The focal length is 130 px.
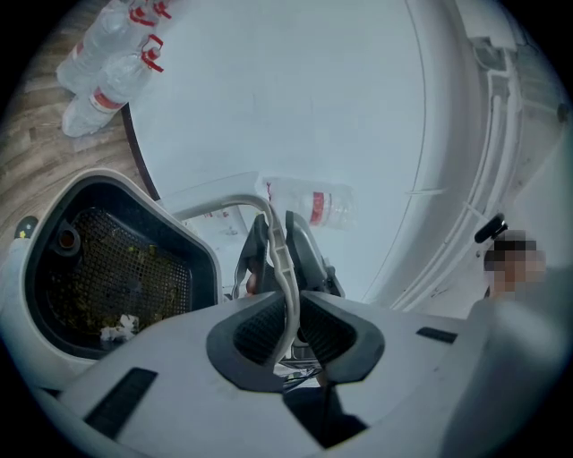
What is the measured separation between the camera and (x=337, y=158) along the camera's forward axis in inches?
28.90

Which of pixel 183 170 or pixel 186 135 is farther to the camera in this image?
pixel 183 170

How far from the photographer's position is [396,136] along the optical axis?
651 millimetres

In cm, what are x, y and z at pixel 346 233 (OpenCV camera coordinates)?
(49.1, 4.7, 105.6)

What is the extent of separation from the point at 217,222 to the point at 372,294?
2.401 meters

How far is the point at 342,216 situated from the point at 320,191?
7.68 inches

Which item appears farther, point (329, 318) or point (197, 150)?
point (197, 150)

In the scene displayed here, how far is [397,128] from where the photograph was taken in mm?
621

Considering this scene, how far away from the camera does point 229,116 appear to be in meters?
0.560

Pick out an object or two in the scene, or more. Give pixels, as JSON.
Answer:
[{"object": "bin", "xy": [107, 269]}, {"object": "handle", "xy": [284, 258]}]

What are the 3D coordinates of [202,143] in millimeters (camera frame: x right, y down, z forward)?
(-473, -477, 613)

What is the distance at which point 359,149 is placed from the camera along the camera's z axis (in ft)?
2.320

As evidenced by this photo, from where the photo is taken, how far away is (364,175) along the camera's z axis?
80.1 centimetres

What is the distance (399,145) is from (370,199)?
44.7 cm

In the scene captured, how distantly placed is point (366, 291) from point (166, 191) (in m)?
2.497

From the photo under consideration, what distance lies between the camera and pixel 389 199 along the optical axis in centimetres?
91.4

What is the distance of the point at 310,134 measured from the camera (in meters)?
0.653

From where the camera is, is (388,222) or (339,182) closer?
(339,182)
